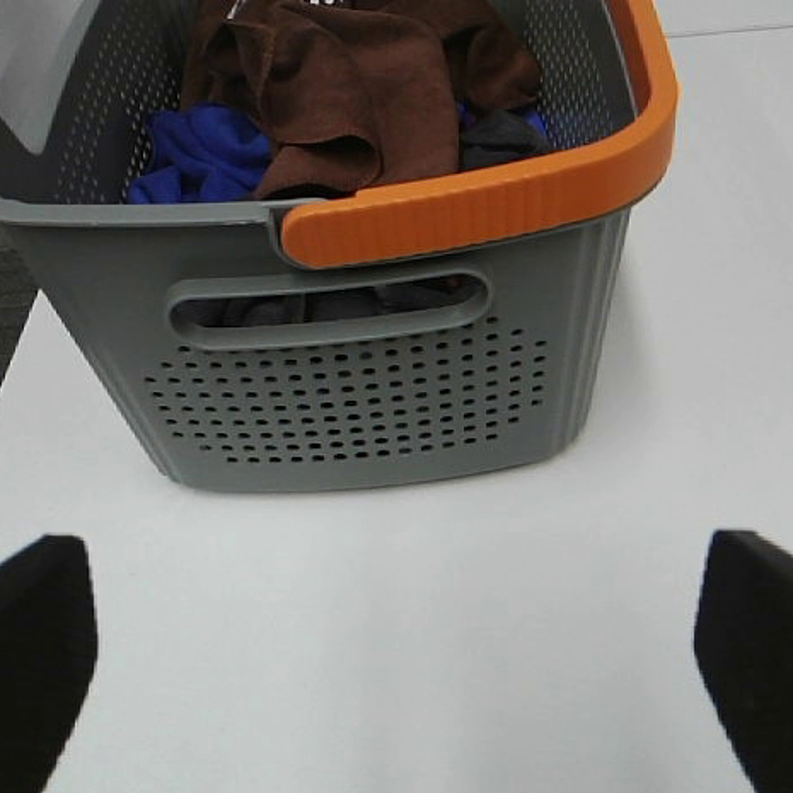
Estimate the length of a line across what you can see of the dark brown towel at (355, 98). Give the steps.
Physical size ≈ 22.6 cm
Edges: (181, 98), (534, 98)
Size in the image = 534 − 181 = 353 px
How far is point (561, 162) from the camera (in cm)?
27.3
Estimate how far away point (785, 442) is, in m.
0.43
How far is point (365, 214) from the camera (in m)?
0.27
